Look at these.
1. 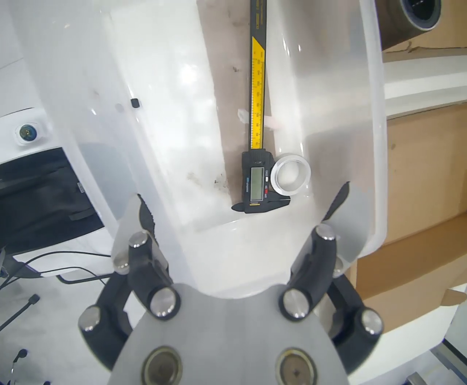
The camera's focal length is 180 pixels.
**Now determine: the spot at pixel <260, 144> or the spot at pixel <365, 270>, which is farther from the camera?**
the spot at pixel <365, 270>

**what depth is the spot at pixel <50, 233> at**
591 millimeters

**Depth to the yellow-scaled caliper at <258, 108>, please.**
181 millimeters

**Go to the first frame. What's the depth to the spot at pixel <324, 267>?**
69 millimeters

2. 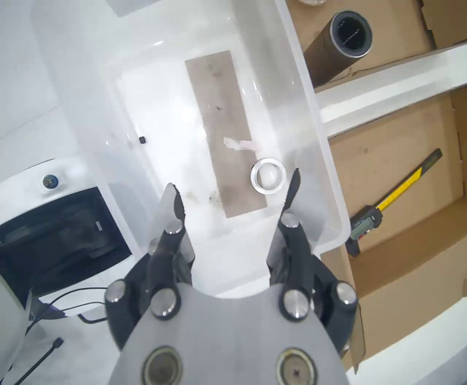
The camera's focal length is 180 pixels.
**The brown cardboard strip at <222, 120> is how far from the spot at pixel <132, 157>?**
128 millimeters

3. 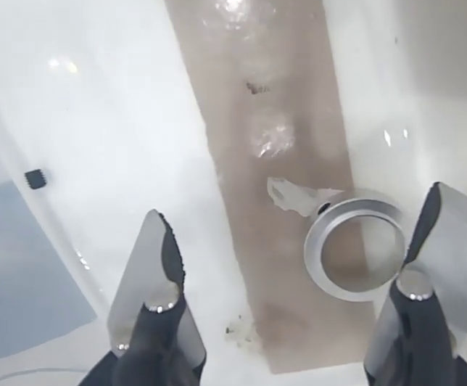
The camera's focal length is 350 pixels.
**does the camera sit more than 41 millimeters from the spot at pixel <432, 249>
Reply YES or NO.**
YES

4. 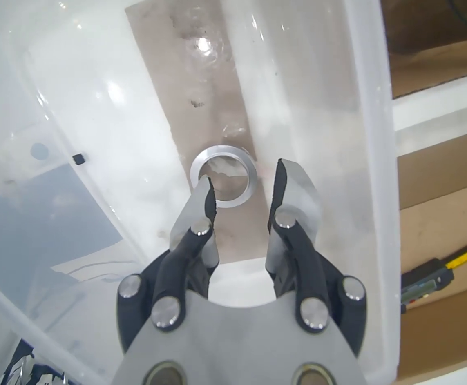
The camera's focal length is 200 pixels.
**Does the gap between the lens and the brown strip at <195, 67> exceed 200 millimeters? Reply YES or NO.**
NO

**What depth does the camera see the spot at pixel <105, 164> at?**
161 millimeters

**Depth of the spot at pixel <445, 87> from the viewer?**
117 millimeters

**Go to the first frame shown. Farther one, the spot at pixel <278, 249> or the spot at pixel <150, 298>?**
the spot at pixel <278, 249>

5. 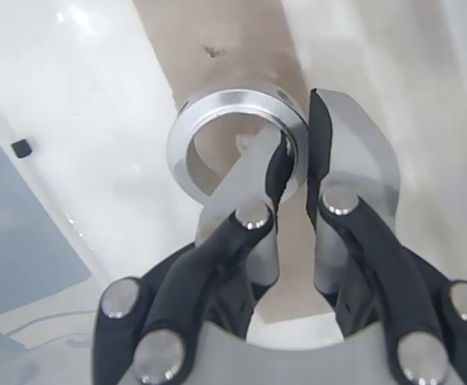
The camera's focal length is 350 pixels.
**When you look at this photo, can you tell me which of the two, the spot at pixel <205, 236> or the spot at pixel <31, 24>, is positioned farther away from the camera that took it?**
the spot at pixel <31, 24>

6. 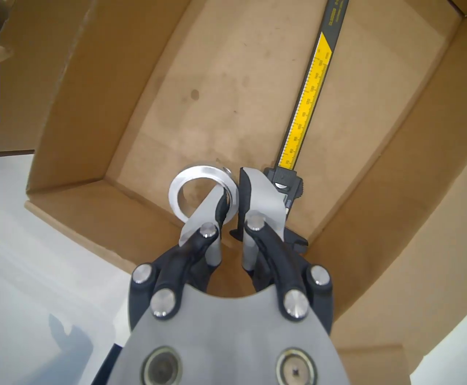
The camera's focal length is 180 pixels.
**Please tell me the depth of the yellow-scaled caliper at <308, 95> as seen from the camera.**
134 millimeters

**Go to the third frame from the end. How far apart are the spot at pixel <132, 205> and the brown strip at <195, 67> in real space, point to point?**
127 millimeters

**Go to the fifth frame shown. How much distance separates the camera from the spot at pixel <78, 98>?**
166 millimeters

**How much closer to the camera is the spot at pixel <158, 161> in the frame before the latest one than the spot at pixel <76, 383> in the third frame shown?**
40 millimeters

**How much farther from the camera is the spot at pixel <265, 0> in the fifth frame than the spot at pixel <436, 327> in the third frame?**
56 millimeters

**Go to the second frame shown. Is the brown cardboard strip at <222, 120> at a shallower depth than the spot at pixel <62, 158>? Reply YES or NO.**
YES

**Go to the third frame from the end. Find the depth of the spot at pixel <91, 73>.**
131 millimeters

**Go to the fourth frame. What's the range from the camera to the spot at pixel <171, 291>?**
66 millimeters

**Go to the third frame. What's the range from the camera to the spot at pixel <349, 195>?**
149 millimeters

